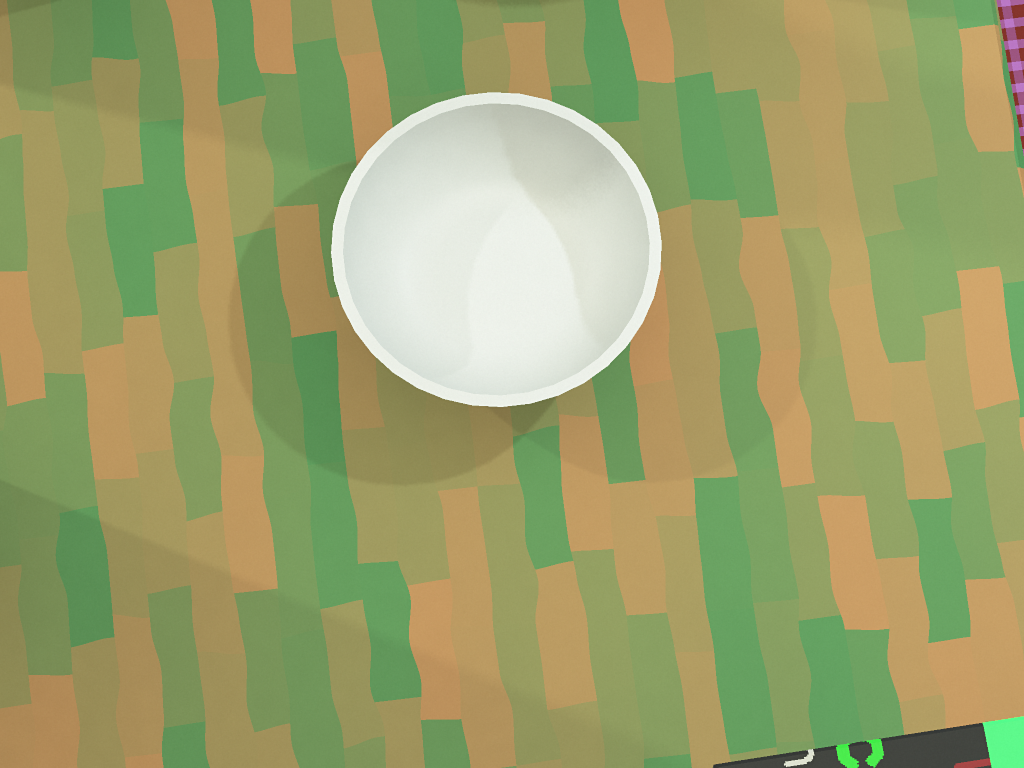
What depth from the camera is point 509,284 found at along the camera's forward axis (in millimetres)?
980

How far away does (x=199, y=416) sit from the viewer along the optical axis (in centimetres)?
97.5

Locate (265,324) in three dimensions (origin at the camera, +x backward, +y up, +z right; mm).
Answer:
(-981, 15, -64)

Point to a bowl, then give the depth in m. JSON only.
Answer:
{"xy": [496, 249], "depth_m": 0.983}

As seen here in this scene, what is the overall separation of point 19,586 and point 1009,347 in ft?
0.86

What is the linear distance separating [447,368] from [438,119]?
6.4 cm

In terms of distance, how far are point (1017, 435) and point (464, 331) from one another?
144 millimetres

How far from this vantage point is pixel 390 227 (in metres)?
0.98

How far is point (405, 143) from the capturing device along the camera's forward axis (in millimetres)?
972

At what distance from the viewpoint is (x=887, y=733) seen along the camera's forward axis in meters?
0.95

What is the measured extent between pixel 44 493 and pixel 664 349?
0.536 ft

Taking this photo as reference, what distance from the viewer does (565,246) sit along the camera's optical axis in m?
0.98

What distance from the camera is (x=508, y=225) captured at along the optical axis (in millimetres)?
984

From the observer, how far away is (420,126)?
971 millimetres

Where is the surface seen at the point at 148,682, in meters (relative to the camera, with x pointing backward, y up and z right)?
(-0.956, -0.075, -0.092)
